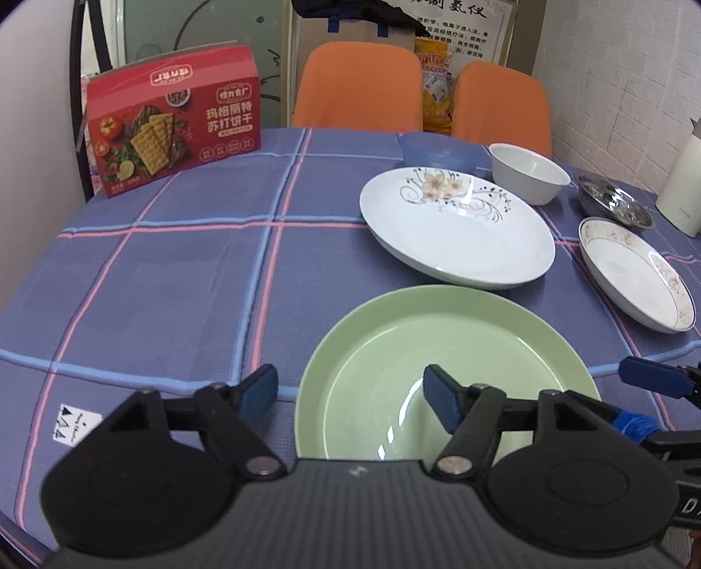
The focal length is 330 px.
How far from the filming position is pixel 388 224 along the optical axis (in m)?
0.280

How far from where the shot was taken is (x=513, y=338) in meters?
0.198

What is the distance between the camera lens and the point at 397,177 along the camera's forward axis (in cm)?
31.7

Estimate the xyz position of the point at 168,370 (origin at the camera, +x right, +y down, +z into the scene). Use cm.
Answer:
(-11.8, 4.9, 17.0)

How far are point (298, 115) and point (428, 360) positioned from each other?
858 mm

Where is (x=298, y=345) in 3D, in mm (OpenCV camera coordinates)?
(-38, 33, 194)

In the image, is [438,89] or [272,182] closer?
[272,182]

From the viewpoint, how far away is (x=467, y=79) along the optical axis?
0.794m

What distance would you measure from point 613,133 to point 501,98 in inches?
15.33

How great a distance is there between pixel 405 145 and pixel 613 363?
308mm

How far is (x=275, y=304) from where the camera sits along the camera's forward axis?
0.215m

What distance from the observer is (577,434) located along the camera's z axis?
2.45 inches

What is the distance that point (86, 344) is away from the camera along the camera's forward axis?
17.0cm

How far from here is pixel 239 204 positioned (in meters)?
0.303

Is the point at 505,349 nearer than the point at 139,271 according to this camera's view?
Yes

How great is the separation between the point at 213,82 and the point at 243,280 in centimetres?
27.7

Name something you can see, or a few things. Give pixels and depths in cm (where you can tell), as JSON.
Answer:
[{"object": "white bowl", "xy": [528, 173]}, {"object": "red cracker box", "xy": [173, 136], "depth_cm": 32.1}, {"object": "gold-rimmed plate", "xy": [635, 272], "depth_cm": 28.2}, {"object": "steel dish", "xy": [614, 206]}, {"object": "blue bowl", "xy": [438, 151]}, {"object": "floral white plate", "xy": [456, 232], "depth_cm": 29.4}]

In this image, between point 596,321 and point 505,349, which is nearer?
point 505,349
